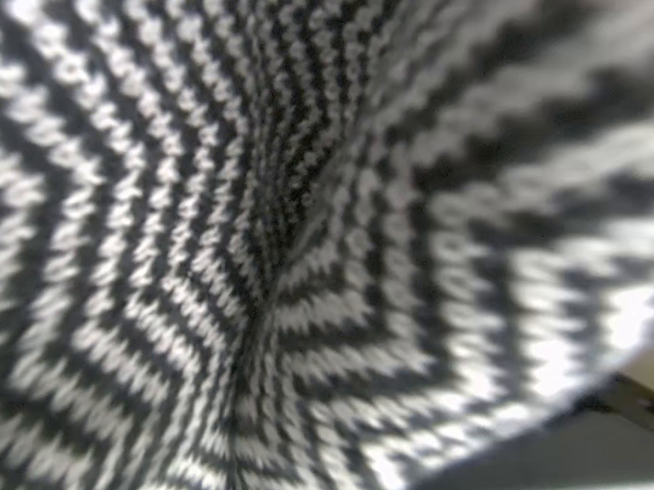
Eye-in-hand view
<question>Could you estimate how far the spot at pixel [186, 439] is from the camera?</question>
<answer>101 mm.</answer>
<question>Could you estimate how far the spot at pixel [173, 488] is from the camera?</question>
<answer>98 mm.</answer>
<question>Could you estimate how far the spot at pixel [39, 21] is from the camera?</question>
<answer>56 mm.</answer>
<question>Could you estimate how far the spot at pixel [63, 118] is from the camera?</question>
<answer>63 mm.</answer>
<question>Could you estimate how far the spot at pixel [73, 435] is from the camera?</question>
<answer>74 mm.</answer>
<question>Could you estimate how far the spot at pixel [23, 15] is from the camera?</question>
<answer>54 mm.</answer>
